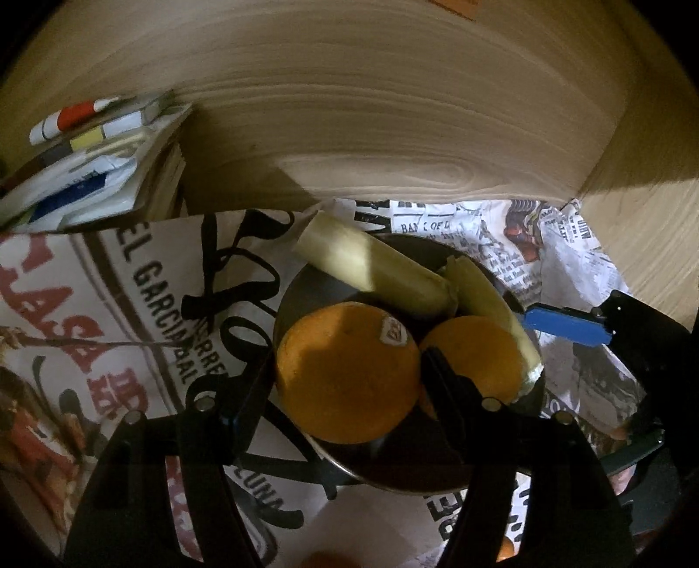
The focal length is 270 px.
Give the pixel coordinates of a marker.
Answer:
(76, 116)

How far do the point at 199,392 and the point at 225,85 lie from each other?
187mm

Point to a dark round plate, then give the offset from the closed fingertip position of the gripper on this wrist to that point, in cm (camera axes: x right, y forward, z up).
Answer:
(302, 284), offset (-3.1, 4.6, 3.3)

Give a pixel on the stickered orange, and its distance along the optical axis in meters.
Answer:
[345, 372], 0.090 meters

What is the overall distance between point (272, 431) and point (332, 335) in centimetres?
7.7

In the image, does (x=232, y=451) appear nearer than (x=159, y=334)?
Yes

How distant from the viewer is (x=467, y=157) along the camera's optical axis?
8.58 inches

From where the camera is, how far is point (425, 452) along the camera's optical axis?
12.1 cm

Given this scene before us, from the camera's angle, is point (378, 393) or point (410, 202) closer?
point (378, 393)

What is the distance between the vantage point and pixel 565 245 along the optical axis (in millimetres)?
314

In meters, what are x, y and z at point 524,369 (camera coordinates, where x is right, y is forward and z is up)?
(0.108, 0.133, -0.054)

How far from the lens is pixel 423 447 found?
0.124 meters

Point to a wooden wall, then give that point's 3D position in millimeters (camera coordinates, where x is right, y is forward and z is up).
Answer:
[371, 131], at (17, 179, 112)

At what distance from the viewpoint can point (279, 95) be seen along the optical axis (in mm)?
137

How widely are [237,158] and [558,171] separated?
0.376 metres

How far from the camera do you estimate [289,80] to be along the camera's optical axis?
0.131 m

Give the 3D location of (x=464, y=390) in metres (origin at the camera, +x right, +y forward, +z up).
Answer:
(0.039, 0.080, -0.037)

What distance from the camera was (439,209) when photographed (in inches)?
9.82

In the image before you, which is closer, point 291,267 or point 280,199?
point 291,267

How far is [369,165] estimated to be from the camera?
0.667 feet

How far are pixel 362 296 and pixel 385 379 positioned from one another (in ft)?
0.304
